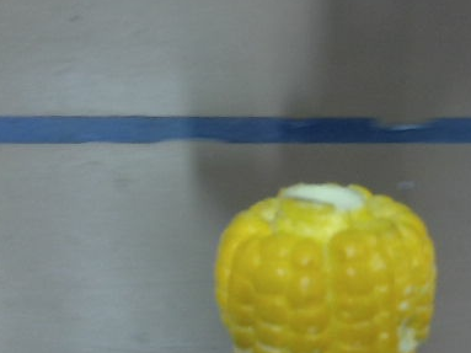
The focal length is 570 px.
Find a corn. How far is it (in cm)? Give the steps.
Location: (326, 265)
Edges: (220, 310), (432, 310)
Span in the image = 432 − 220 = 212 px
Real span ≈ 4.3 cm
Distance = focal length × real span / span in the image = 570 × 4.3 / 212 = 11.6 cm
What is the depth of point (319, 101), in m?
0.213
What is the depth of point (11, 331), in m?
0.226
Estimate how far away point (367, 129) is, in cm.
21.6
